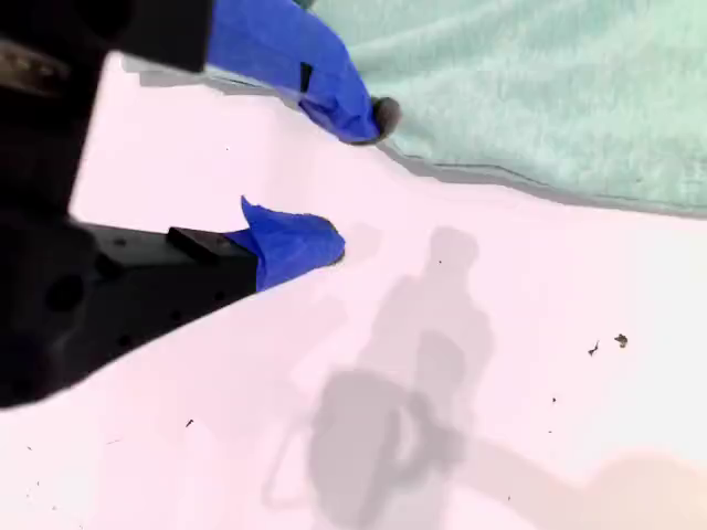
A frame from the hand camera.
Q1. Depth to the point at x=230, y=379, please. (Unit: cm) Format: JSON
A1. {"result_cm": 21.0}

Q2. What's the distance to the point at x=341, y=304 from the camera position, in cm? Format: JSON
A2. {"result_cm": 19.2}

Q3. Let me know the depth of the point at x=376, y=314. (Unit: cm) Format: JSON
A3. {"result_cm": 18.3}

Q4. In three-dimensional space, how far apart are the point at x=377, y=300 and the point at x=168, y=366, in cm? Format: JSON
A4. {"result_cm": 11.9}

